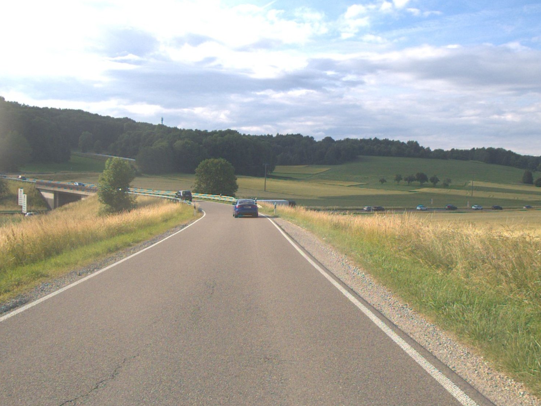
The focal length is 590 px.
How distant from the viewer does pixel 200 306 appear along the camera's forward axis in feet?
28.8

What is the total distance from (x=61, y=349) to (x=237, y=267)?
315 inches

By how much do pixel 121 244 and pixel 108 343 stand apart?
45.2 ft

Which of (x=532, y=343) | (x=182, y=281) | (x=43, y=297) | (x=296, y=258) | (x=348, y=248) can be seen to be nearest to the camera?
(x=532, y=343)

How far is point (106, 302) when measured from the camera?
896 cm

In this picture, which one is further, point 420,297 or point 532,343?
point 420,297

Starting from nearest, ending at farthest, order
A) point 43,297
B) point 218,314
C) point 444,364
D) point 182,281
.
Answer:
point 444,364 → point 218,314 → point 43,297 → point 182,281

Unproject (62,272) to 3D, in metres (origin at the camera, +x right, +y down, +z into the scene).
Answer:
(-4.45, 1.42, 12.51)

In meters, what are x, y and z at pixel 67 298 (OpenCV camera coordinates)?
(-3.21, 1.45, 9.24)

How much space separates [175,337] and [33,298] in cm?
415

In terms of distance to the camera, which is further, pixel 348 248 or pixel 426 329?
pixel 348 248

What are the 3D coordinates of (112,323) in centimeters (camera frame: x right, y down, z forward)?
(-200, 145, 743)

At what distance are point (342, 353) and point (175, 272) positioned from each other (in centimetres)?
730

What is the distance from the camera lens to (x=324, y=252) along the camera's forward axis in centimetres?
1887

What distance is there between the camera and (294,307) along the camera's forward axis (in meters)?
8.68

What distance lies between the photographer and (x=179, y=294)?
32.0 feet

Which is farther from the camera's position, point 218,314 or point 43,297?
point 43,297

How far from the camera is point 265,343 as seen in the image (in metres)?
6.49

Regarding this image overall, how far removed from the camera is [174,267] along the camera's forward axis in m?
13.8

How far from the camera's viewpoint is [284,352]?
6201 mm

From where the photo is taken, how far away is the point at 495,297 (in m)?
9.17

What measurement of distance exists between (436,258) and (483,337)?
8126mm

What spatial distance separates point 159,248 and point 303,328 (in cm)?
1231
